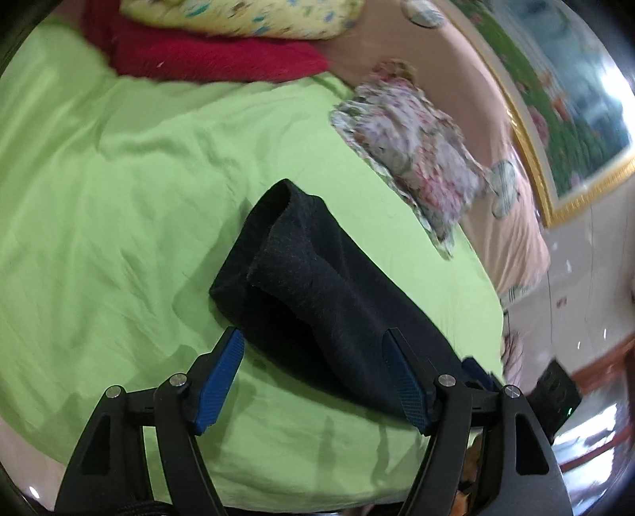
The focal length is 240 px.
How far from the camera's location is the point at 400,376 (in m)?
0.087

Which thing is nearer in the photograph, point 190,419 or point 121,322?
point 190,419

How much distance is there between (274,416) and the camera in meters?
0.141

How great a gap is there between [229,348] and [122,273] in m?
0.083

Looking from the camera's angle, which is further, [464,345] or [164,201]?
[464,345]

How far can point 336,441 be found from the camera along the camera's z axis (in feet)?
0.537

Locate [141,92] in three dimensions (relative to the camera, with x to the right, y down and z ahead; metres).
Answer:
(-0.160, -0.164, 0.141)

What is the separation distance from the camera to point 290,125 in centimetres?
29.6

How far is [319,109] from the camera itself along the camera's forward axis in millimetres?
397

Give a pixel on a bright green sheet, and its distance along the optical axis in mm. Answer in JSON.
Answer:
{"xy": [119, 199], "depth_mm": 119}

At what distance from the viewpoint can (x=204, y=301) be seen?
0.144m

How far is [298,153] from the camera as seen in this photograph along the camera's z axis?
0.285m

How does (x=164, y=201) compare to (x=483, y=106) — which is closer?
(x=164, y=201)

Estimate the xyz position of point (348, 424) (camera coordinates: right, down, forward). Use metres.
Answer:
(0.031, 0.136, 0.179)

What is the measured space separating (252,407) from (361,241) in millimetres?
238

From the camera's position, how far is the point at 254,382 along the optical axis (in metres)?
0.142

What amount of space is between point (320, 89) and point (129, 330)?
549mm

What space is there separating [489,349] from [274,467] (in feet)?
2.534
